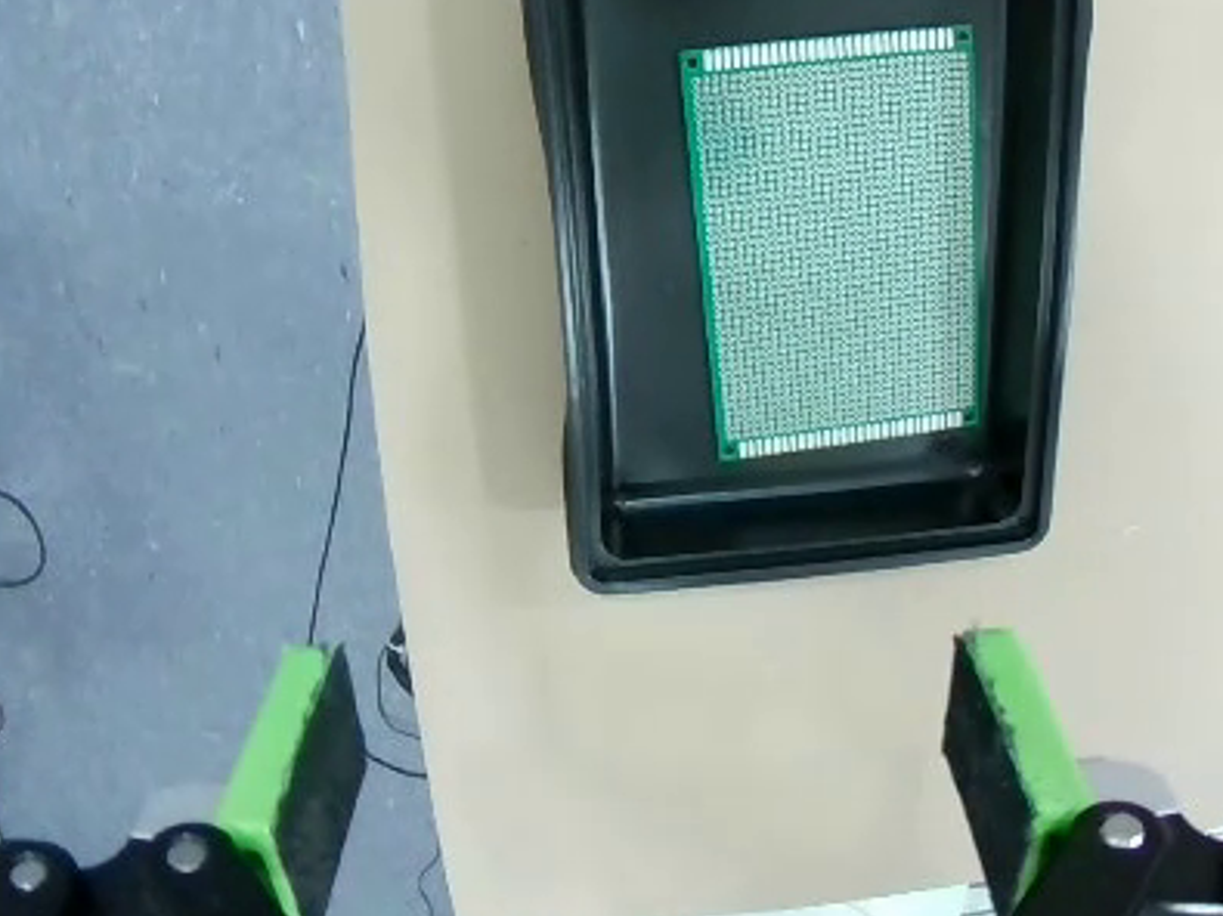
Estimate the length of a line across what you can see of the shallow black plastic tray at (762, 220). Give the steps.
Real size: about 13.2 cm
Opposite edges: (559, 235), (1071, 199)
Apparent size = sqrt((1071 - 559)^2 + (235 - 199)^2) = 513 px
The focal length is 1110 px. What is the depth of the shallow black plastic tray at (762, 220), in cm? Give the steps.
Distance from the camera = focal length * real size / apparent size = 1110 * 13.2 / 513 = 28.6 cm
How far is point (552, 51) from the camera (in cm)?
25.2
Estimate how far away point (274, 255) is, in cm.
117.8
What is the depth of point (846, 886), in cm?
39.8
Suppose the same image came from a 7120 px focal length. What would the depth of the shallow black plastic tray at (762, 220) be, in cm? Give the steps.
Distance from the camera = focal length * real size / apparent size = 7120 * 13.2 / 513 = 183.2 cm
